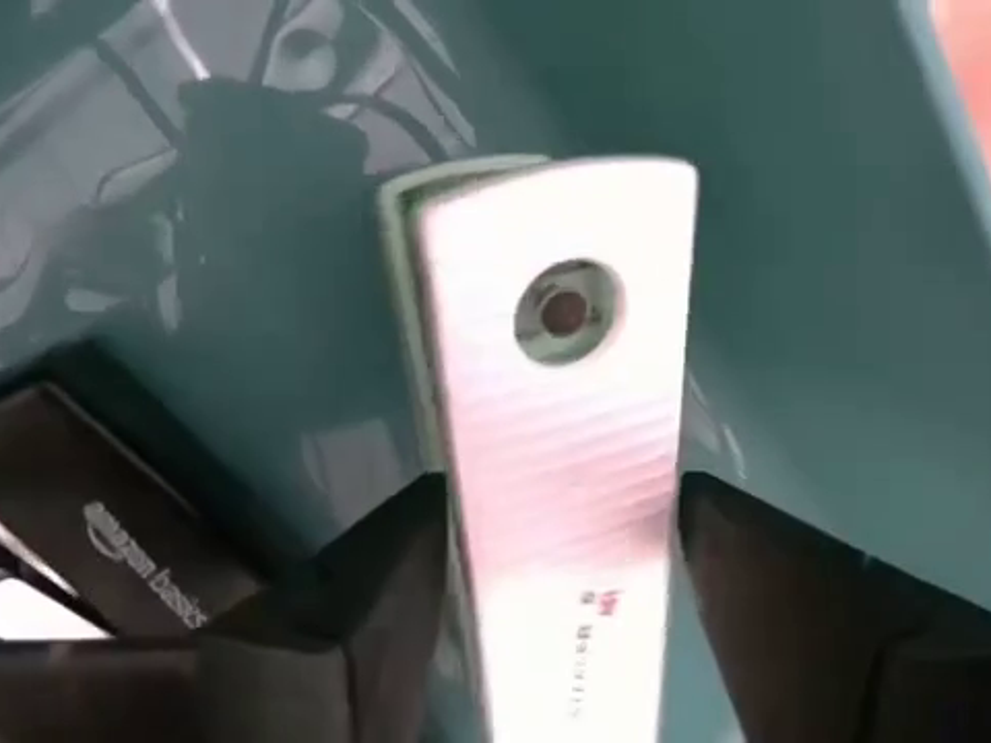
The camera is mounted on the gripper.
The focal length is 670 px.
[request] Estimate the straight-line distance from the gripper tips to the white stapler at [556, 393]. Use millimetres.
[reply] 28 millimetres.
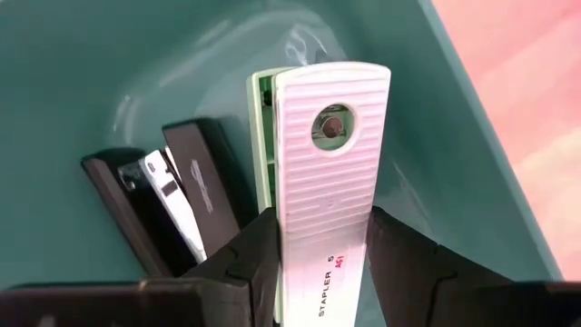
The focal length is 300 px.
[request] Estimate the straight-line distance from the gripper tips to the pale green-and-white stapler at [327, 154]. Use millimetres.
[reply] 37 millimetres.
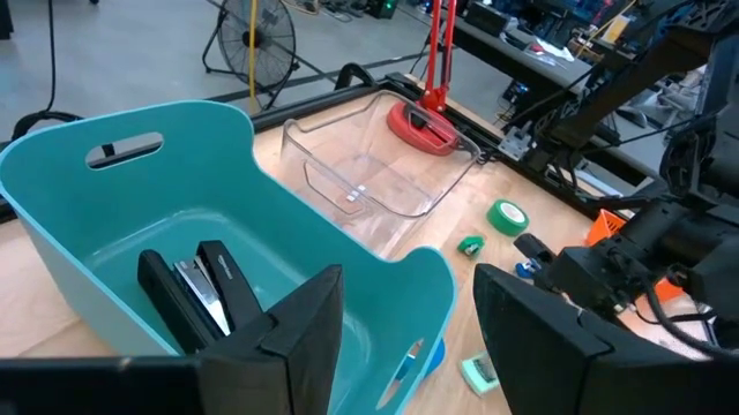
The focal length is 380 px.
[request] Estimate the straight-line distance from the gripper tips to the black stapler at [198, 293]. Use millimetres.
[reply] 232 millimetres.
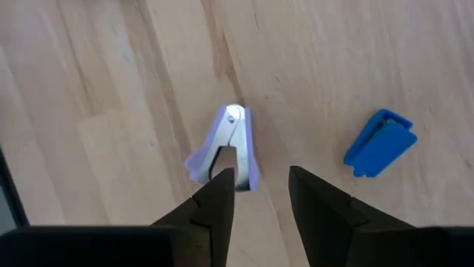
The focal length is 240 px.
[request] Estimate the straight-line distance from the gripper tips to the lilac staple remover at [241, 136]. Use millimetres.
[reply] 45 millimetres.
